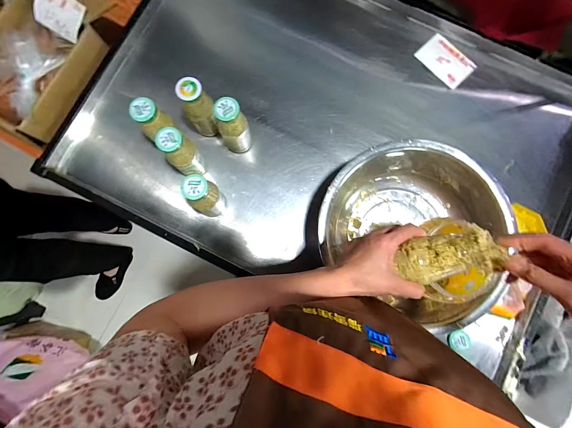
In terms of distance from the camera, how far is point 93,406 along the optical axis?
0.157m

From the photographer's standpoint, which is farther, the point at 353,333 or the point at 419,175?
the point at 419,175

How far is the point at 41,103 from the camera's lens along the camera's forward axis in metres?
0.658

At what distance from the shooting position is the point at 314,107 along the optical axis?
72.6cm

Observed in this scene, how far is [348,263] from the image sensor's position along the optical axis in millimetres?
352

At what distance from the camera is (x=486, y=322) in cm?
66.8

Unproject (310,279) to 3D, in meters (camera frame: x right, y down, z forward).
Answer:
(0.032, 0.084, 0.356)

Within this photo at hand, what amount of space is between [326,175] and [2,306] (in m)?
0.913

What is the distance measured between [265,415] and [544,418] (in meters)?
1.397

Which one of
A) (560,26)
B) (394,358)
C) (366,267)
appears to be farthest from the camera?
(560,26)

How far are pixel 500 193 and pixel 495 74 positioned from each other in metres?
0.355

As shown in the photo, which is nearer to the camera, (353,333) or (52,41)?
(353,333)

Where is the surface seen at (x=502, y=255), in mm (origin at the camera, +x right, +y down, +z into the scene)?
(255, 48, 328)

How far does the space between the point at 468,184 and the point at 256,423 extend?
63.9 cm

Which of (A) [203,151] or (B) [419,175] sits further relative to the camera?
(A) [203,151]

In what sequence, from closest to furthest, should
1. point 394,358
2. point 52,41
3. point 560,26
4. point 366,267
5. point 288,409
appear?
point 288,409 → point 394,358 → point 366,267 → point 560,26 → point 52,41

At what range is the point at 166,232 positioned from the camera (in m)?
0.654

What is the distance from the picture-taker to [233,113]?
0.546 metres

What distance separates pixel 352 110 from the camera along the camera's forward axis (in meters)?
0.736

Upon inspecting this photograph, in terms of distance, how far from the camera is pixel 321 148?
702 millimetres

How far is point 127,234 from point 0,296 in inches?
30.34

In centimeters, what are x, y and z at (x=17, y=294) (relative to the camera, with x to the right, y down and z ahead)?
(-73.6, 22.2, 76.4)

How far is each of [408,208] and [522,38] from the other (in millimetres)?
502
